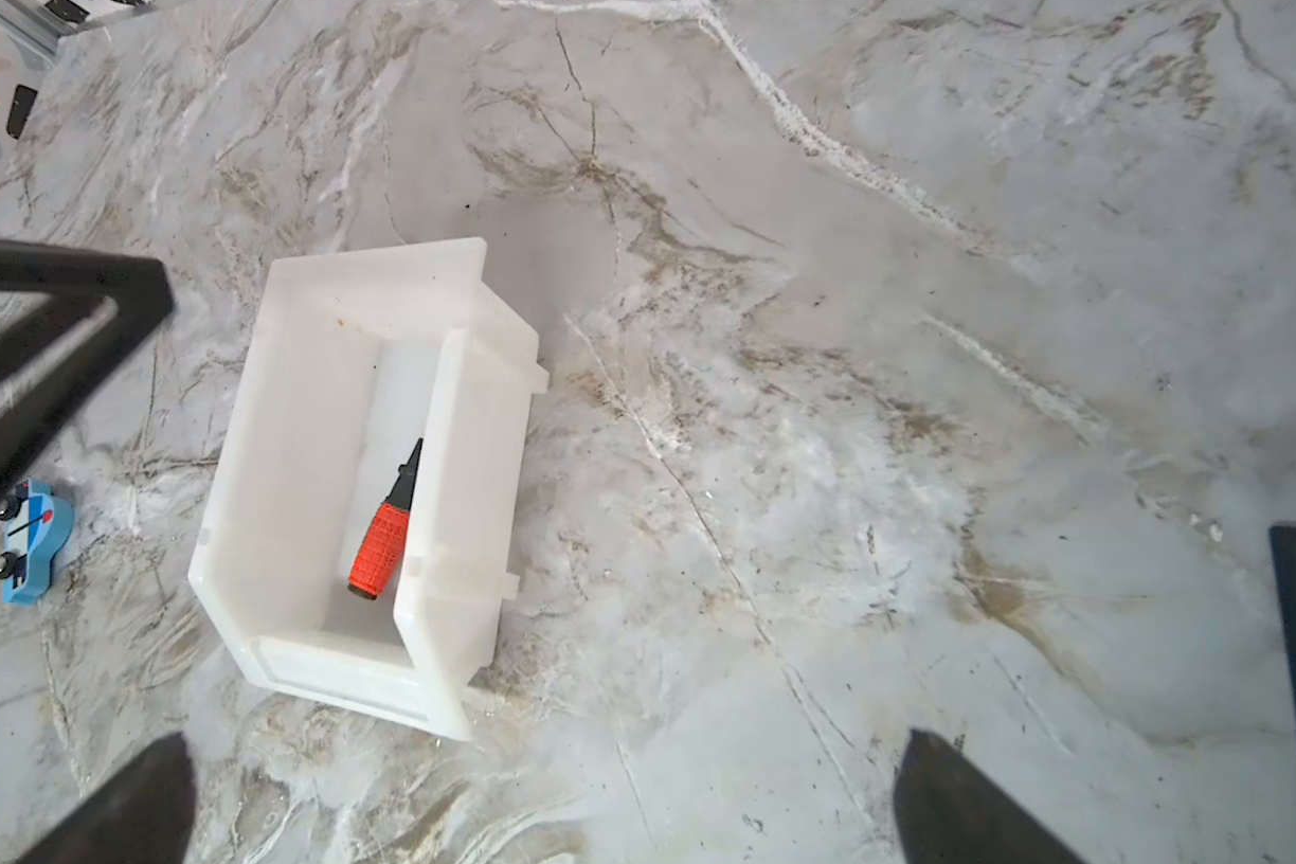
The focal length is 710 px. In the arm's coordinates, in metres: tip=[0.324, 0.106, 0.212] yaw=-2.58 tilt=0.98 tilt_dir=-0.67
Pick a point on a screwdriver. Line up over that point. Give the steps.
Screwdriver: pixel (382, 547)
Where the gripper would land: (785, 738)
Gap right in the picture ≈ -0.170 m
Gap up in the picture ≈ 0.076 m
Picture right, in the arm's axes = (cos(yaw), sin(yaw)) = (cos(-2.58), sin(-2.58)) = (-0.846, -0.533)
Picture up, in the arm's axes = (-sin(yaw), cos(yaw)) = (0.533, -0.846)
Move = gap right × picture right + gap up × picture up = -0.170 × (-0.846, -0.533) + 0.076 × (0.533, -0.846) = (0.184, 0.026) m
Target = tip + move = (0.324, 0.106) + (0.184, 0.026) = (0.508, 0.132) m
Length of the move = √(0.184² + 0.026²) = 0.186 m
Lined up before moving (within 0.02 m)? 0.186 ≥ 0.02, so no
